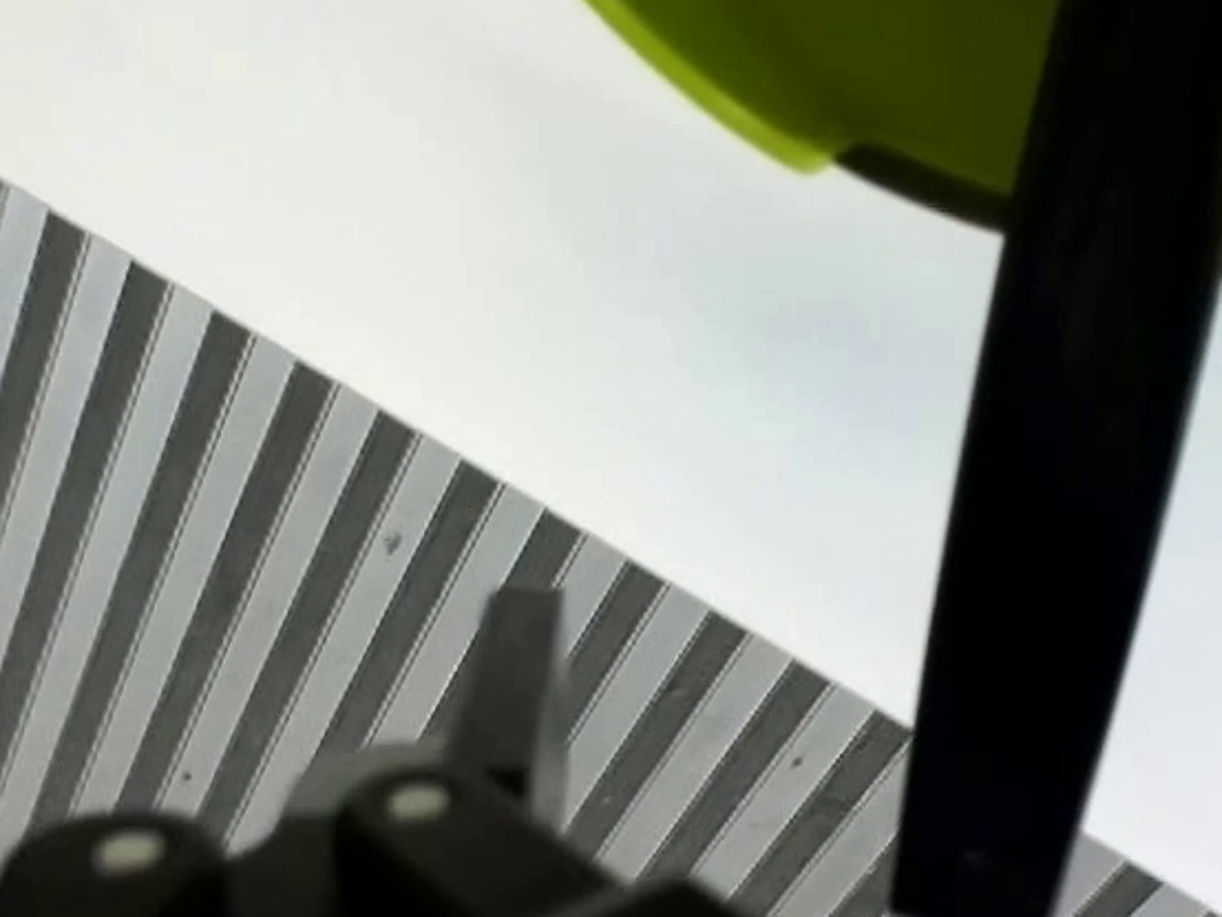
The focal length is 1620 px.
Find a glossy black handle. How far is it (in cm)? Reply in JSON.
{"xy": [1154, 71], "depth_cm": 14.1}
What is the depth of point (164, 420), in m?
1.283
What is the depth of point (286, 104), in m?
0.281
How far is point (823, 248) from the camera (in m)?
0.267
